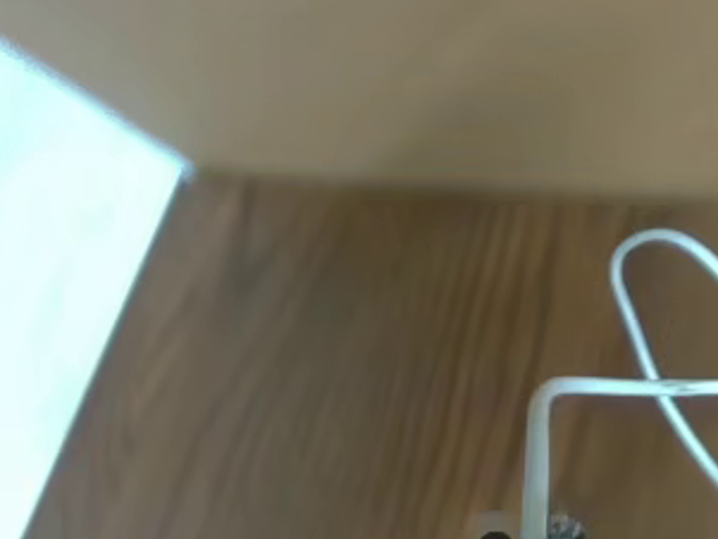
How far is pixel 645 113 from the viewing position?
31.5 cm

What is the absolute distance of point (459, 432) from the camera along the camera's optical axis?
1.249ft

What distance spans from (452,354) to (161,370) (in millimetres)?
203

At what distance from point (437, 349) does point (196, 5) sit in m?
0.199

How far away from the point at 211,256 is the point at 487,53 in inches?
10.73

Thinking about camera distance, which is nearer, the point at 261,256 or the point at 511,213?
the point at 511,213

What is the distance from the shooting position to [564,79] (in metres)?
0.317

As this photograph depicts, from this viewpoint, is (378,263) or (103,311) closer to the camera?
(378,263)

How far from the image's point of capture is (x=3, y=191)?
1.647ft

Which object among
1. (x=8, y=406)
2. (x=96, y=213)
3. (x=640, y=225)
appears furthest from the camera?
(x=96, y=213)

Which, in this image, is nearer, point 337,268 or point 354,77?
point 354,77

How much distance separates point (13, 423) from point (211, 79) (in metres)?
0.244

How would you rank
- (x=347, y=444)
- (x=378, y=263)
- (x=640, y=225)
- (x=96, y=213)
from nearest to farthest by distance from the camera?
(x=640, y=225)
(x=347, y=444)
(x=378, y=263)
(x=96, y=213)

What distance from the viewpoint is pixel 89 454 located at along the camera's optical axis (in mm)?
514

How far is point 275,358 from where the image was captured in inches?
18.39

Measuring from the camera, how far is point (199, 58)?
0.425 m

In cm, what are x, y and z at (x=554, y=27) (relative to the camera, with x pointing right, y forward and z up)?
(7.4, 28.8, 9.1)

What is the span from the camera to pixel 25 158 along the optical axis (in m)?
0.511

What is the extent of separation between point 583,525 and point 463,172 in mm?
200

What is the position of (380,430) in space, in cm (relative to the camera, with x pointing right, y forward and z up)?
(1.2, 40.6, -8.4)

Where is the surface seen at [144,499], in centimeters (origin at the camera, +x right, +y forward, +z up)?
(-12.2, 47.3, -13.5)

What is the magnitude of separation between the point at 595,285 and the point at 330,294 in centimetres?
16.1

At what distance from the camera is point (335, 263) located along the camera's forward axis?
475mm
